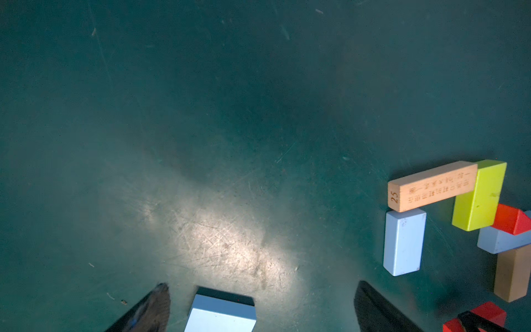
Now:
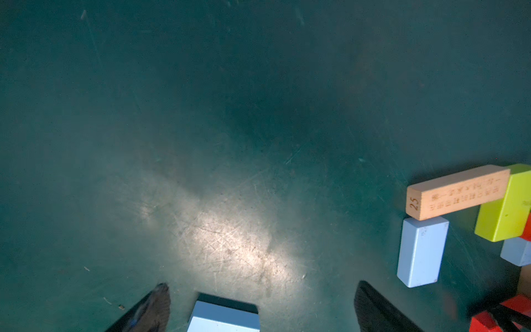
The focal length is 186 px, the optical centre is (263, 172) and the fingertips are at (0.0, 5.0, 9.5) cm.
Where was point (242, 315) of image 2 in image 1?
[240, 307]
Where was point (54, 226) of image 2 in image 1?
[61, 224]
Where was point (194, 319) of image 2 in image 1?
[193, 311]
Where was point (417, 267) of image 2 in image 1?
[400, 256]
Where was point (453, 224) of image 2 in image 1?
[431, 215]
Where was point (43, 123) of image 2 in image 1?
[53, 128]
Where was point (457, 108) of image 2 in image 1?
[428, 110]
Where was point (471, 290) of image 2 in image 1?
[453, 278]
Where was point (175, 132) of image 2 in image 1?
[175, 135]
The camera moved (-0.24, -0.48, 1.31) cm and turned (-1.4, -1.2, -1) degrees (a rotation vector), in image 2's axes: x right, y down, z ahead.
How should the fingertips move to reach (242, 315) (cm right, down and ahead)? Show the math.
In image 1: (240, 307)
Lens distortion: small
Without the rotation = (240, 307) rotated by (1.4, 1.2, 1) degrees = (242, 299)
Parallax in y = 299 − 315 = -16 px
Pixels from centre = 299 − 172 = 127 px
Depth = (focal length × move down − pixels from centre × move ahead) ÷ parallax = (186 × (-0.48) − 127 × 1.31) ÷ (-16) = (-89.28 − 166.37) ÷ (-16) = -255.65 ÷ (-16) = 16.0 cm
Right of the camera ≈ -1.8 cm
Down from the camera ≈ 11.6 cm
Offset = (right, down, depth) − fingertips = (-1.8, 11.6, 16.0) − (0.0, 5.0, 9.5) = (-1.8, 6.6, 6.5) cm
Would closing now pinch that exact spot? no
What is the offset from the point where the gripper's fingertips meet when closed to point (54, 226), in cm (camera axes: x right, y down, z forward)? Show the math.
In image 1: (61, 224)
Lens distortion: small
Without the rotation = (61, 224) rotated by (1.4, 1.2, 1) degrees = (70, 215)
Parallax in x = 70 − 54 = 16 px
Pixels from centre = 70 − 263 = -193 px
Depth = (focal length × move right − pixels from centre × move ahead) ÷ parallax = (186 × (-0.24) − (-193) × 1.31) ÷ 16 = (-44.64 − (-252.83)) ÷ 16 = 208.19 ÷ 16 = 13.0 cm
Right of the camera ≈ -14.7 cm
Down from the camera ≈ 3.5 cm
Offset = (right, down, depth) − fingertips = (-14.7, 3.5, 13.0) − (0.0, 5.0, 9.5) = (-14.7, -1.5, 3.5) cm
Would closing now pinch that exact spot? no
